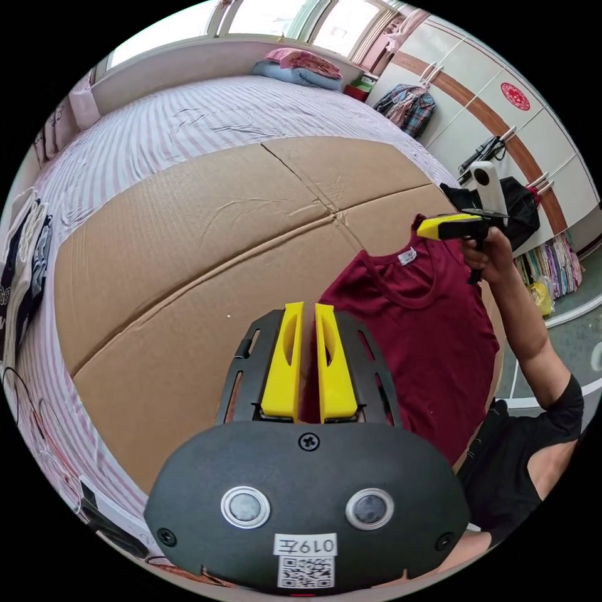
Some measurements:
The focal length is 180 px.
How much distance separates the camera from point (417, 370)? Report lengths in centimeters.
Approximately 28.1 centimeters.

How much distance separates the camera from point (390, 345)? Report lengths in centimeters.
Approximately 27.6 centimeters.

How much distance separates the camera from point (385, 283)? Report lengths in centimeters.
Approximately 30.3 centimeters.

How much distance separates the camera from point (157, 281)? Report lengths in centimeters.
Approximately 19.9 centimeters.

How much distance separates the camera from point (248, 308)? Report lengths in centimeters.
Approximately 23.1 centimeters.

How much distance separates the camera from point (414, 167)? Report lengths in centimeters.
Approximately 59.1 centimeters.

